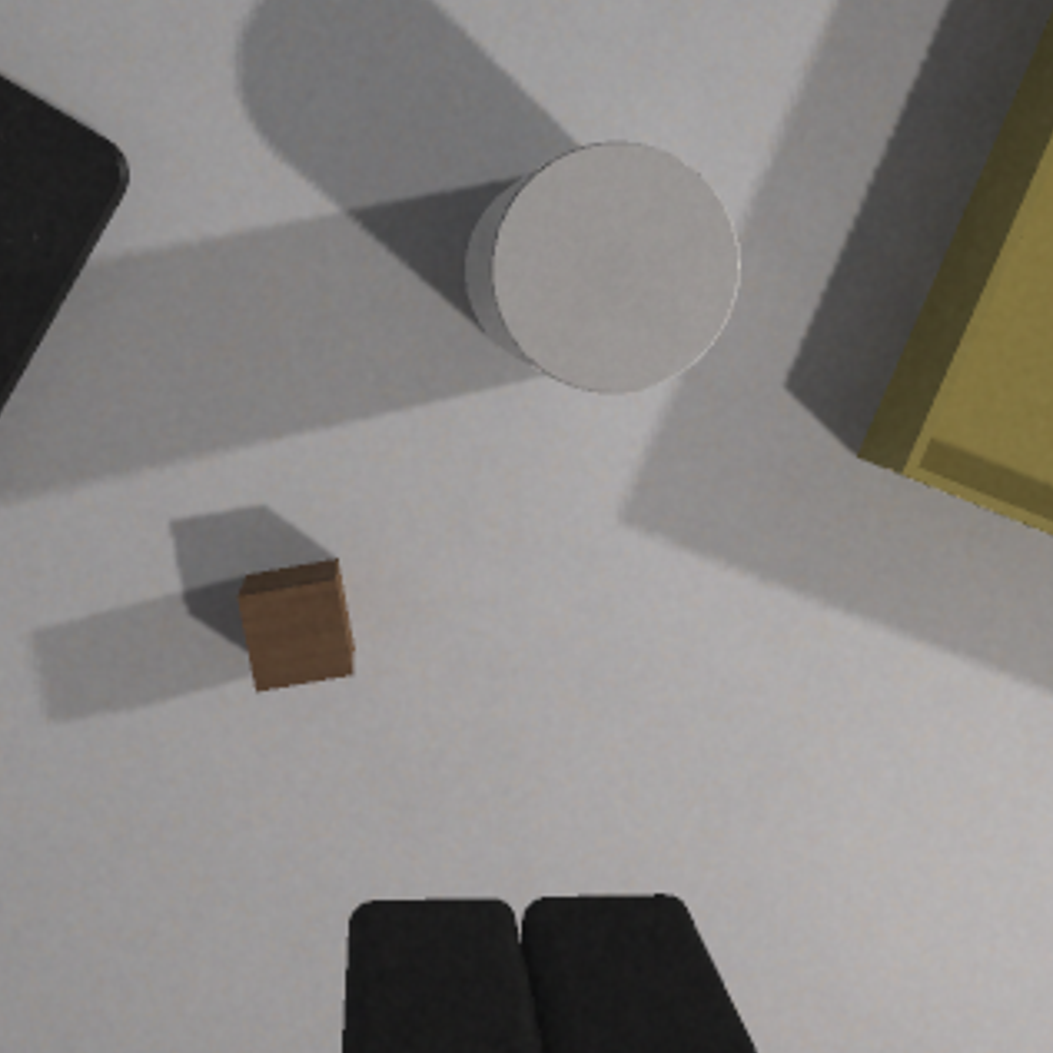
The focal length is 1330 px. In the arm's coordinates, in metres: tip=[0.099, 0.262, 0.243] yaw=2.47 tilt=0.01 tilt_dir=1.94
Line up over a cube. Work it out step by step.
Cube: at (297, 626)
Where the gripper would land: (411, 474)
Error right in the image ≈ -0.033 m
Error up in the image ≈ -0.037 m
Image right, in the arm's axes = (cos(yaw), sin(yaw)) = (cos(2.47), sin(2.47)) = (-0.783, 0.622)
Image up, in the arm's axes = (-sin(yaw), cos(yaw)) = (-0.622, -0.783)
Move = error right * image right + error up * image up = -0.033 * (-0.783, 0.622) + (-0.037) * (-0.622, -0.783) = (0.049, 0.008) m
Target = tip + move = (0.099, 0.262) + (0.049, 0.008) = (0.148, 0.270) m
Length of the move = sqrt(0.049^2 + 0.008^2) = 0.050 m
Lined up before the move (within 0.02 m)? 0.050 >= 0.02, so no
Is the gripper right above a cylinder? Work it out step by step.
Cylinder: at (606, 267)
Where the gripper would land: (411, 474)
Error right in the image ≈ 0.042 m
Error up in the image ≈ 0.058 m
Image right, in the arm's axes = (cos(yaw), sin(yaw)) = (cos(2.47), sin(2.47)) = (-0.783, 0.622)
Image up, in the arm's axes = (-sin(yaw), cos(yaw)) = (-0.622, -0.783)
Move = error right * image right + error up * image up = 0.042 * (-0.783, 0.622) + 0.058 * (-0.622, -0.783) = (-0.069, -0.019) m
Target = tip + move = (0.099, 0.262) + (-0.069, -0.019) = (0.030, 0.243) m
Length of the move = sqrt((-0.069)^2 + (-0.019)^2) = 0.072 m
Lined up (within 0.02 m)? 0.072 >= 0.02, so no
